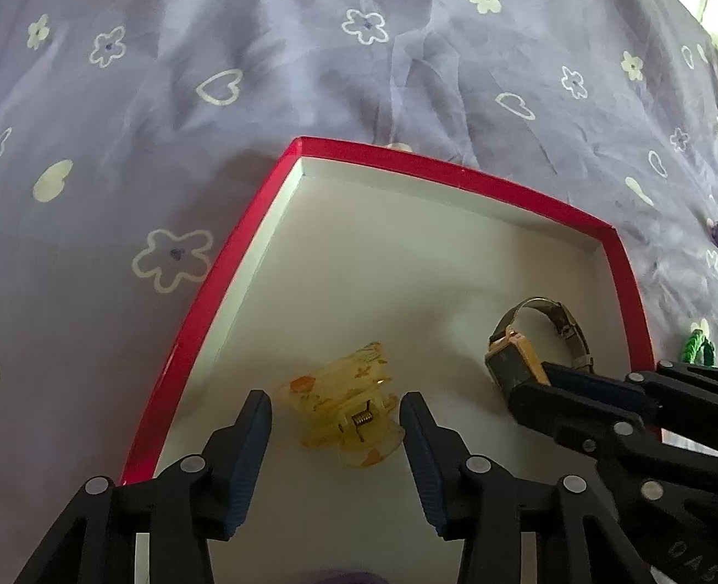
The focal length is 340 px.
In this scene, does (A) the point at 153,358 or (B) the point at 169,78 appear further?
(B) the point at 169,78

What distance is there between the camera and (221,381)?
0.124m

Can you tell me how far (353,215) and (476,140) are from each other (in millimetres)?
124

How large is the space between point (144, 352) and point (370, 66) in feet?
0.854

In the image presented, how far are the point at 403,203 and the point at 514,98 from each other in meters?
0.180

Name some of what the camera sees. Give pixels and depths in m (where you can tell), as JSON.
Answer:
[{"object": "bright window", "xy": [708, 7]}, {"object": "yellow hair clip", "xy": [346, 409], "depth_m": 0.106}, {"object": "red-rimmed box", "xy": [214, 303], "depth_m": 0.125}]

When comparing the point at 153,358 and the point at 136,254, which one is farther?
the point at 136,254

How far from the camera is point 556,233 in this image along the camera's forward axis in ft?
0.619

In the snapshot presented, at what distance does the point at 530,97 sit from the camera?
0.255 metres

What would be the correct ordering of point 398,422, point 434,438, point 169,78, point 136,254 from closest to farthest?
point 434,438 < point 398,422 < point 136,254 < point 169,78

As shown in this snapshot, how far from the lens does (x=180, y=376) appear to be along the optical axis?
106 mm

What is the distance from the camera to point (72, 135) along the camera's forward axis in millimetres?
176

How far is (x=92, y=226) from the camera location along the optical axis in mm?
148

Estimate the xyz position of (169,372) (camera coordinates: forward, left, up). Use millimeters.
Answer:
(101, 65, -27)

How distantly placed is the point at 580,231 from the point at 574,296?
0.047 meters

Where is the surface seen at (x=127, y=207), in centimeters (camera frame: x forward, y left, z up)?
(15.9, 13.2, 5.2)

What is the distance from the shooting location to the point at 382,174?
7.52 inches

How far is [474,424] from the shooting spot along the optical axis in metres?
0.127
